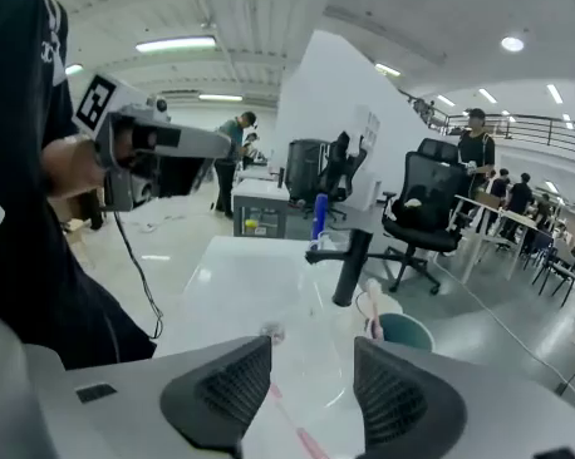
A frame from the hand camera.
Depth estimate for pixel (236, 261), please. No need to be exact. approx. 0.5 m
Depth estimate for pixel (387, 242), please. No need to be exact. approx. 2.1 m
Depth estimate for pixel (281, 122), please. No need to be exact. approx. 3.0 m
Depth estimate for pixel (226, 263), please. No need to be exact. approx. 0.5 m
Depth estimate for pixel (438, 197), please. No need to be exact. approx. 1.3 m
